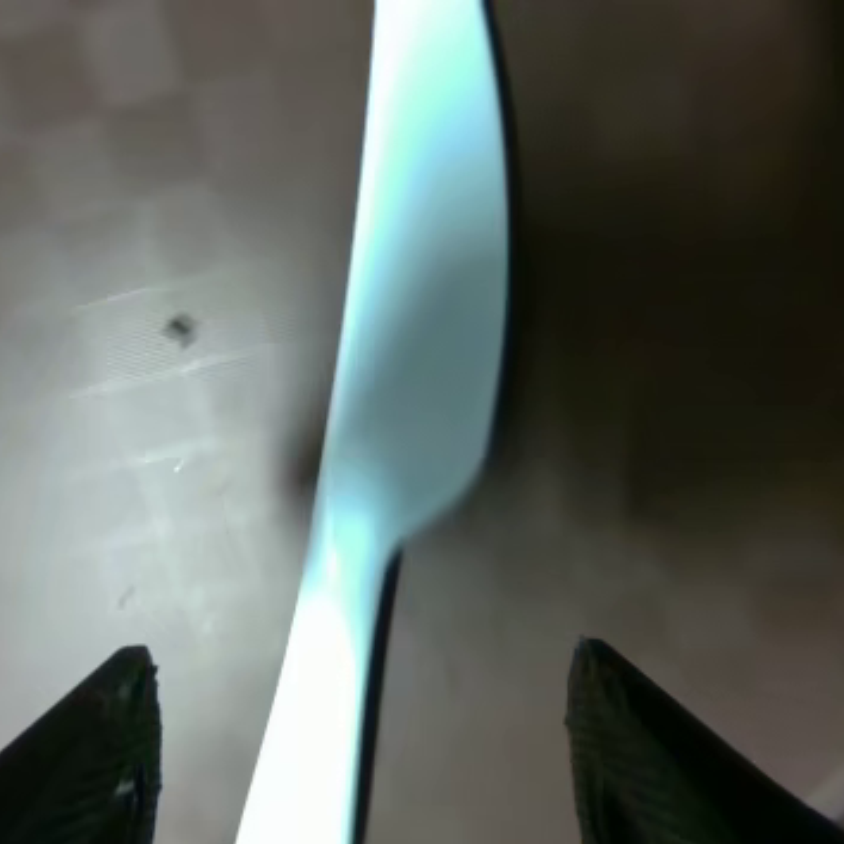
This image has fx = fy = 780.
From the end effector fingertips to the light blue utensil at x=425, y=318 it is 2 in.
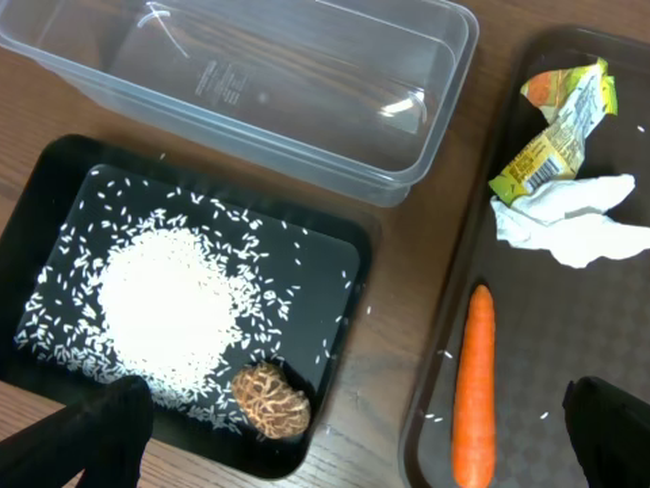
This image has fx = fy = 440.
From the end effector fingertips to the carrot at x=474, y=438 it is 10 in.
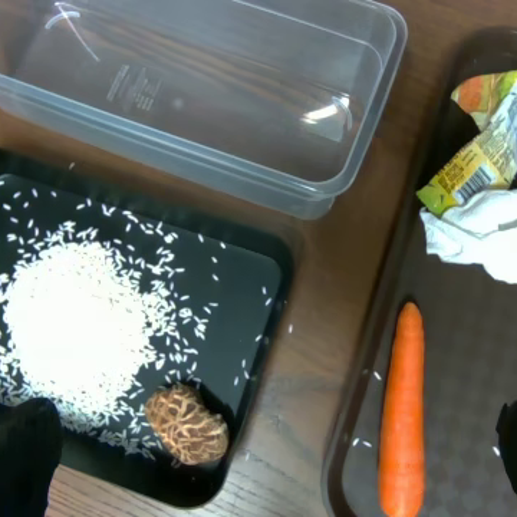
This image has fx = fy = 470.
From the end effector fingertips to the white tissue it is 11 in.
